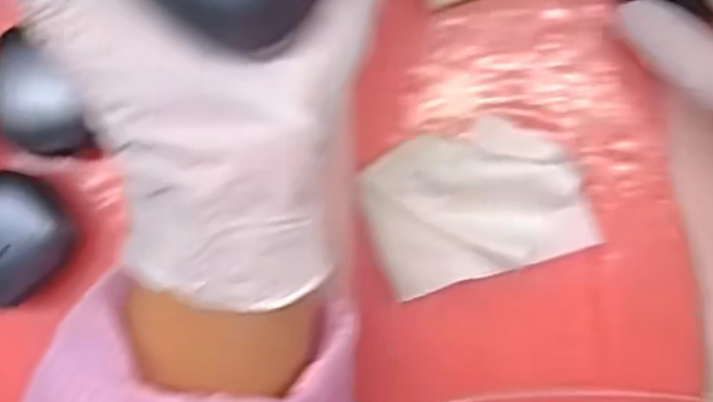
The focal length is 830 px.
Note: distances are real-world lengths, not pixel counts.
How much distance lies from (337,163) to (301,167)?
11.4 centimetres

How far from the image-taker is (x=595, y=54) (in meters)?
0.334

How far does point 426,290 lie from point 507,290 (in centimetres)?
3.4

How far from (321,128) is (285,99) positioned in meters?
0.014

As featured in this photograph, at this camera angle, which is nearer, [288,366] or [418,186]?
[288,366]

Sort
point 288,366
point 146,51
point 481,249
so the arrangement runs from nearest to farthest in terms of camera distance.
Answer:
point 146,51 → point 288,366 → point 481,249

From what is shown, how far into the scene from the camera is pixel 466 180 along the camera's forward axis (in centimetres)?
33.5

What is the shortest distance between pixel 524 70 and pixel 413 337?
0.119 meters

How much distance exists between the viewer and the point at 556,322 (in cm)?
34.1

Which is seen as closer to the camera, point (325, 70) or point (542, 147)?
point (325, 70)

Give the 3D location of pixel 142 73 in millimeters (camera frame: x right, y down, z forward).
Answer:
(-56, -34, 218)

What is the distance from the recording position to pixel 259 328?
0.908 ft

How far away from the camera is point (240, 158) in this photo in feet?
0.735

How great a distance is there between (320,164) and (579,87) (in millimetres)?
149

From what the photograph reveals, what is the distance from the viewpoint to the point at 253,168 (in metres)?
0.225

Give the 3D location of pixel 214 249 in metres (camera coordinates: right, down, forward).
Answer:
(-0.041, 0.014, 0.237)

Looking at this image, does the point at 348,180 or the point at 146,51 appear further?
the point at 348,180

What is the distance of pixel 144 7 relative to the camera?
0.705 feet

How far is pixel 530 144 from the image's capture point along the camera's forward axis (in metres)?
0.329

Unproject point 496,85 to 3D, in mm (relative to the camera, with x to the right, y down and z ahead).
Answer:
(58, -48, 340)

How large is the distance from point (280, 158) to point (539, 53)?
15.6 centimetres

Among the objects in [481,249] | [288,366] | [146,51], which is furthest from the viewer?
[481,249]

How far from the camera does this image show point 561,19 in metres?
0.334
